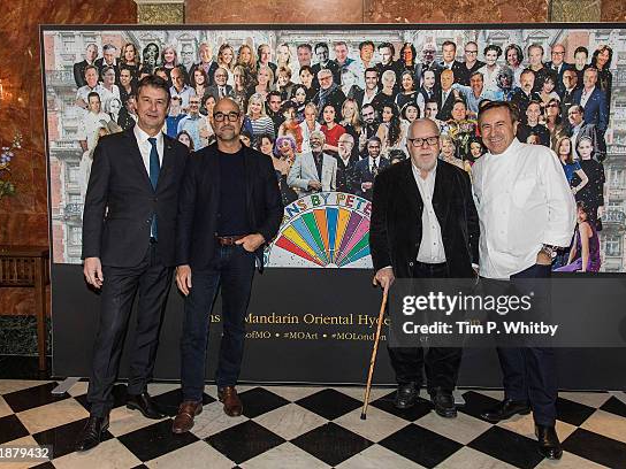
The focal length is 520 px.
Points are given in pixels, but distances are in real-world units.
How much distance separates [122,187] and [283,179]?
1074 millimetres

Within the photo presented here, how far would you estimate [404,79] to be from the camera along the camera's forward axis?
3468mm

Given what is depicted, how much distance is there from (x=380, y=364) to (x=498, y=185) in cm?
152

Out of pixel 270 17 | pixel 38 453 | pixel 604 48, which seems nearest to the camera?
pixel 38 453

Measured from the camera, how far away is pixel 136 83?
359 centimetres

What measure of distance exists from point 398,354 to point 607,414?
1403mm

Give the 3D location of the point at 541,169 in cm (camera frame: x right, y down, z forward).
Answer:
(128, -36, 287)

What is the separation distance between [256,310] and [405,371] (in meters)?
1.11

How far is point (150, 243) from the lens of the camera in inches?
120

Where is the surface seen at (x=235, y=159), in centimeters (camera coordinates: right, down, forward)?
(-47, -46, 315)

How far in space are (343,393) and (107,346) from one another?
1.60m

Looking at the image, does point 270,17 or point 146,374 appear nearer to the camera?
point 146,374

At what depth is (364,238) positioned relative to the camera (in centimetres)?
358

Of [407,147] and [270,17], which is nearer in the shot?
[407,147]

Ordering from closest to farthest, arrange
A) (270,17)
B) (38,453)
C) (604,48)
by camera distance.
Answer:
(38,453) < (604,48) < (270,17)

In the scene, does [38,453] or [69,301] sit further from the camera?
[69,301]

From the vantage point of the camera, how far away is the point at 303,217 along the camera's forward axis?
11.8ft

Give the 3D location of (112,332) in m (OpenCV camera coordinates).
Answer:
(-1.15, 0.56, 2.99)

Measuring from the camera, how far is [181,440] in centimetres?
298

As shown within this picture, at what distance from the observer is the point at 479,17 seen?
13.2 ft

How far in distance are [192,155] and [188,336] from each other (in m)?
1.08

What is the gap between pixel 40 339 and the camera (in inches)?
161

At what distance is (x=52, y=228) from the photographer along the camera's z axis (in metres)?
3.74
